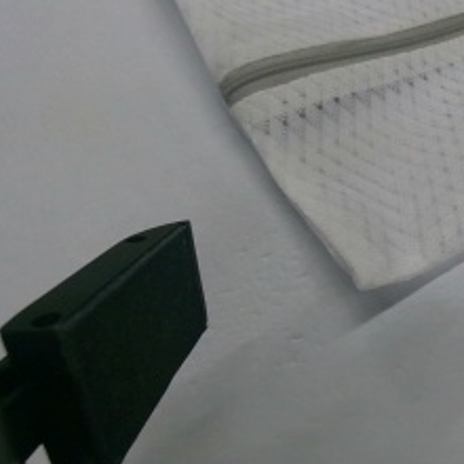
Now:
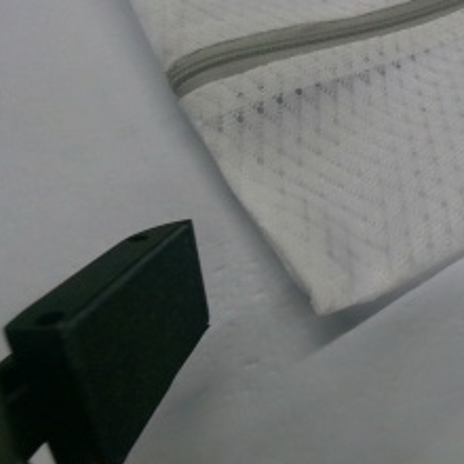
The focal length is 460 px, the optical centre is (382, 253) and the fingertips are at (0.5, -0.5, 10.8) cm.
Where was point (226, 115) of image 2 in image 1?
[272, 120]
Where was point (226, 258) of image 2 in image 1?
[273, 245]
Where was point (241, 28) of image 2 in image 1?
[285, 45]
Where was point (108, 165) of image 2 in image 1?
[167, 165]
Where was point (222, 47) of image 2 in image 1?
[268, 61]
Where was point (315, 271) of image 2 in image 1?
[356, 252]
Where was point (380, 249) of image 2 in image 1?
[413, 236]
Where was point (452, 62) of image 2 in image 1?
out of view
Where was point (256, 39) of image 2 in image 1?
[298, 54]
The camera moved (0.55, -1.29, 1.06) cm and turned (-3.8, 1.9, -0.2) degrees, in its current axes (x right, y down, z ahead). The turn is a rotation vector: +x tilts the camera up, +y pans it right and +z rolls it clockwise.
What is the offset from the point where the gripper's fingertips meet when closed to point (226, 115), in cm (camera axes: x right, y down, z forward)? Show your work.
Match in image 1: (272, 120)
Lens distortion: small
Corrected for the turn = (272, 120) rotated by (3.8, -1.9, 0.2) degrees = (254, 84)
Disparity in y = 84 - 115 = -31 px
Pixels from centre = 84 - 253 = -169 px
Depth = (focal length × move down - pixels from centre × move ahead) / disparity = (460 × (-1.29) - (-169) × 1.06) / (-31) = (-593.4 - (-179.14)) / (-31) = -414.26 / (-31) = 13.4 cm
Right of the camera = (x - centre x) × depth / focal length = (226 - 382) × 13.4 / 460 = -4.5 cm
Down from the camera = (y - centre y) × depth / focal length = (115 - 253) × 13.4 / 460 = -4.0 cm
From the fingertips = (right, down, depth) - fingertips = (-4.5, -4.0, 13.4) - (0.5, -0.5, 10.8) = (-5.0, -3.5, 2.6) cm
Between the fingers? no
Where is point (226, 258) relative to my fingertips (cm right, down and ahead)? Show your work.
Match in image 1: (273, 245)
Lens distortion: small
Corrected for the turn = (273, 245) rotated by (3.8, -1.9, 0.2) degrees = (256, 214)
Disparity in y = 214 - 258 = -44 px
Pixels from centre = 214 - 253 = -39 px
Depth = (focal length × move down - pixels from centre × move ahead) / disparity = (460 × (-1.29) - (-39) × 1.06) / (-44) = (-593.4 - (-41.34)) / (-44) = -552.06 / (-44) = 12.5 cm
Right of the camera = (x - centre x) × depth / focal length = (226 - 382) × 12.5 / 460 = -4.2 cm
Down from the camera = (y - centre y) × depth / focal length = (258 - 253) × 12.5 / 460 = 0.1 cm
From the fingertips = (right, down, depth) - fingertips = (-4.2, 0.1, 12.5) - (0.5, -0.5, 10.8) = (-4.7, 0.6, 1.7) cm
Between the fingers? maybe
